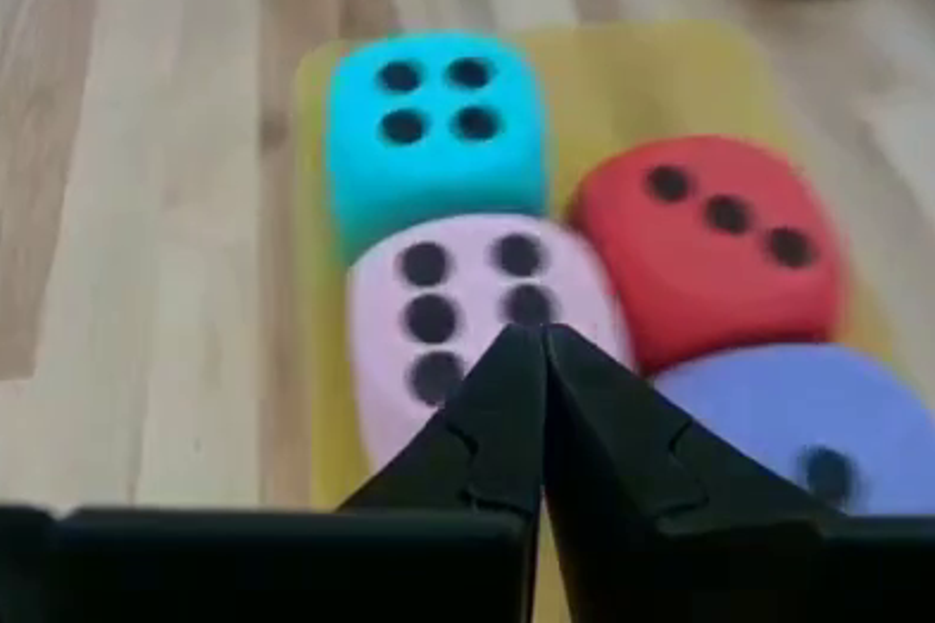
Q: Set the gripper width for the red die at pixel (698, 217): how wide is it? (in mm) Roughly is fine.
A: 77 mm
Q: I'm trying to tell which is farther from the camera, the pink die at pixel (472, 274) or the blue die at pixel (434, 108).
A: the blue die
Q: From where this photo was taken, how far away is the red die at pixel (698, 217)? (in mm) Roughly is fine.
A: 254 mm
